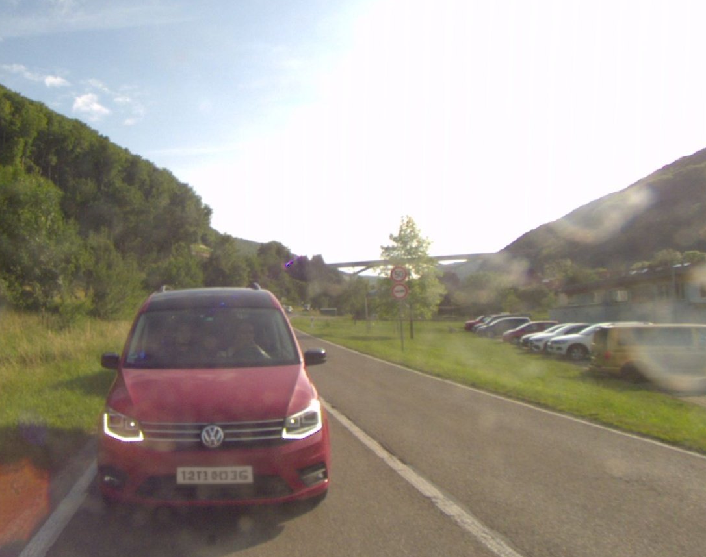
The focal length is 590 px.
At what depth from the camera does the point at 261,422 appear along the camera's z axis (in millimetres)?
4028

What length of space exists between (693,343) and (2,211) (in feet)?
96.4

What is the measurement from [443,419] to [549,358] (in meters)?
23.7

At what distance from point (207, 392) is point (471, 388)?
29.6 ft

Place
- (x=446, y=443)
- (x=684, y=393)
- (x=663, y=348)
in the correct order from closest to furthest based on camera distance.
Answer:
(x=446, y=443) < (x=684, y=393) < (x=663, y=348)

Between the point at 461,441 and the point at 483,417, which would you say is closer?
the point at 461,441

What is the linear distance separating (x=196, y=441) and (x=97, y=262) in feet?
111

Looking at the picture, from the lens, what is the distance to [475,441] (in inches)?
306

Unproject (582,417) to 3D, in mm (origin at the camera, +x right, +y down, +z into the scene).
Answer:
(3051, 2015, 9509)

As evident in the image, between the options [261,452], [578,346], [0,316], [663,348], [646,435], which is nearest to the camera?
[261,452]

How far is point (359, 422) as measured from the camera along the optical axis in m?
8.61

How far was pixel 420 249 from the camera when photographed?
39762 mm

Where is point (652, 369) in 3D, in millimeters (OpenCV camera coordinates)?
(9311, 3112, 22833)

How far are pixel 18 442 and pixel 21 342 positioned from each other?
486 inches

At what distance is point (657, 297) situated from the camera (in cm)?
6314

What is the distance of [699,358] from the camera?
74.8 ft

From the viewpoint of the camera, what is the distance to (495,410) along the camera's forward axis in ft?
32.8

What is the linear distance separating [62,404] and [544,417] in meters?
7.35

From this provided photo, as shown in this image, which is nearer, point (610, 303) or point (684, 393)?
point (684, 393)

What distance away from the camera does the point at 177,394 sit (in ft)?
14.2

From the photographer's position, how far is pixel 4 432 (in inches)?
232

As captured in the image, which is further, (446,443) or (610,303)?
(610,303)

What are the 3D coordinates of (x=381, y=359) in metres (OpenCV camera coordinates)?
(0.62, 2.54, 19.21)
